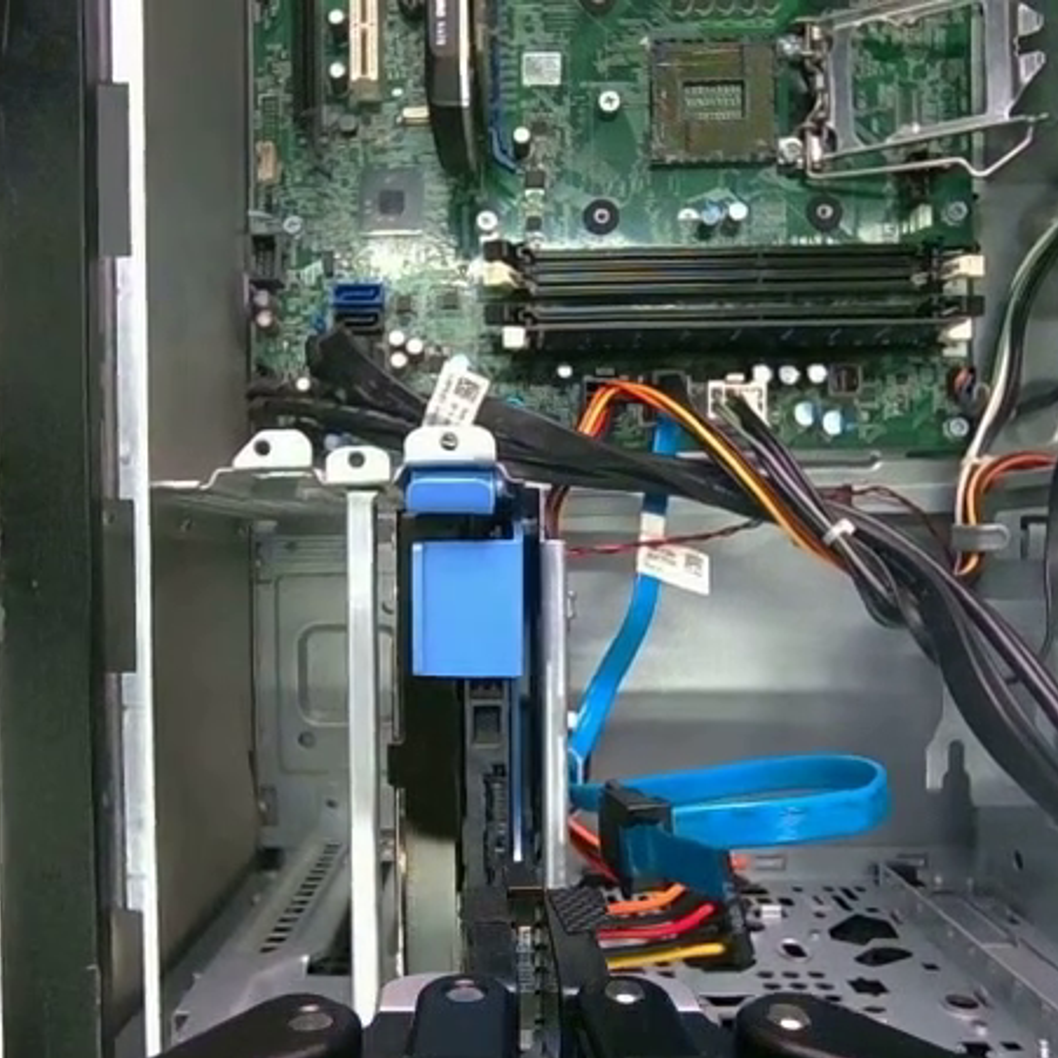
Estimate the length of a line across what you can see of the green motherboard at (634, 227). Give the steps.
Physical span ≈ 24.4 cm
Opposite edges: (254, 227), (974, 227)
Apparent span = 974 - 254 = 720 px
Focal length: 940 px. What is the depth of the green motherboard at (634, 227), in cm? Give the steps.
Depth = focal length * physical span / apparent span = 940 * 24.4 / 720 = 31.9 cm
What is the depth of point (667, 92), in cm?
31.4
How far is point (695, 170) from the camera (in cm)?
31.5
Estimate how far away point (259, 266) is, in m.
0.314
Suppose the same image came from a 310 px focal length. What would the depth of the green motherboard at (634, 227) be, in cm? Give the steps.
Depth = focal length * physical span / apparent span = 310 * 24.4 / 720 = 10.5 cm
